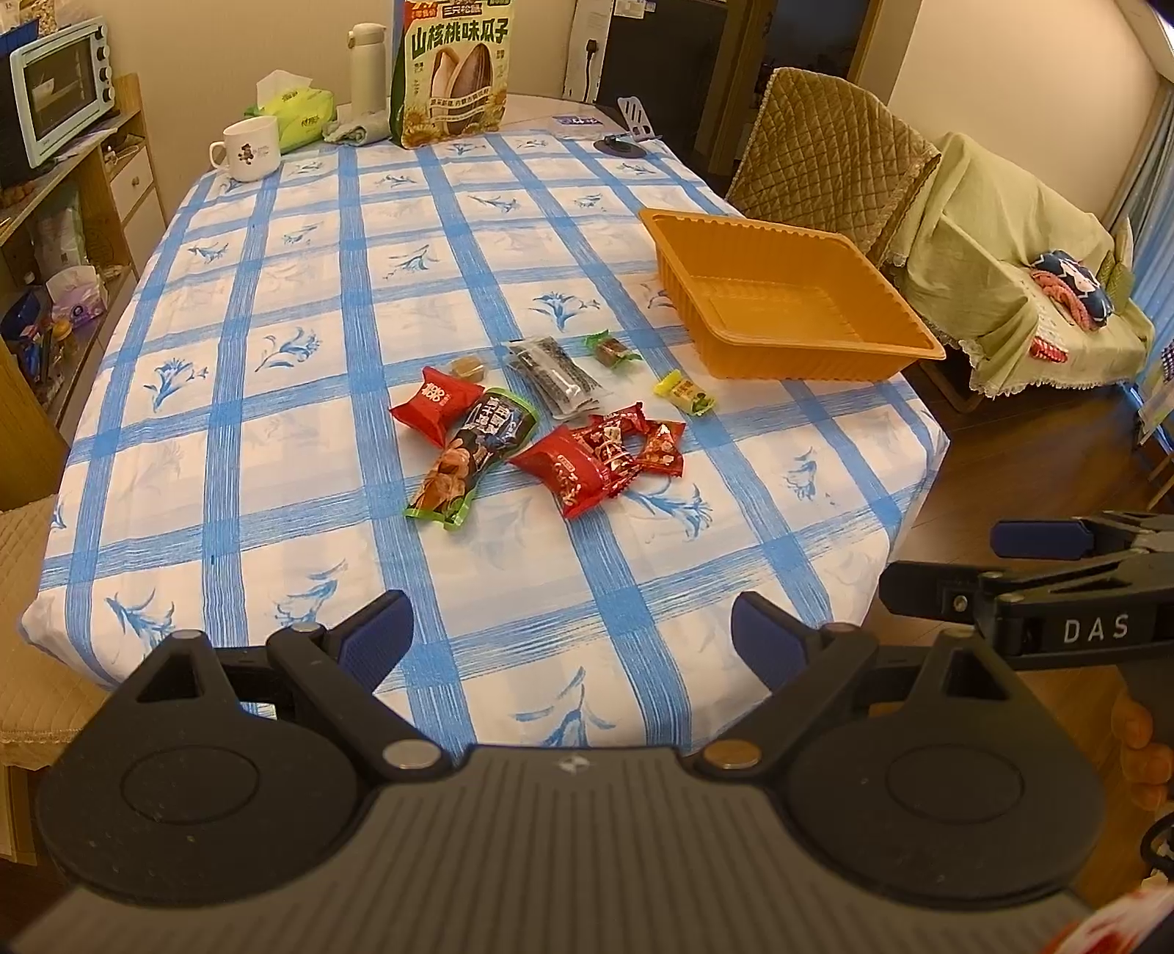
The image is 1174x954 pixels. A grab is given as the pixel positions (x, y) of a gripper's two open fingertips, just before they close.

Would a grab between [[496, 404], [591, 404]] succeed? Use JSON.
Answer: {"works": false, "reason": "finger_hits_object"}

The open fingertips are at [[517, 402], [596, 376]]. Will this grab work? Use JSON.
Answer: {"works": true}

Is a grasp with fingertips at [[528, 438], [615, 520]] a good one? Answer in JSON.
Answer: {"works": true}

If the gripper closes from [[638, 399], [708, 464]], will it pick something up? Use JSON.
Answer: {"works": false, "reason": "off_balance"}

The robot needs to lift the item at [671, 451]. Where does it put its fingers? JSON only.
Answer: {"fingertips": [[535, 432], [619, 516]]}

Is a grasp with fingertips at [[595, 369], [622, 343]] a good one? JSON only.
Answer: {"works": true}

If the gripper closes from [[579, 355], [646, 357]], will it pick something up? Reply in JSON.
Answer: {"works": true}

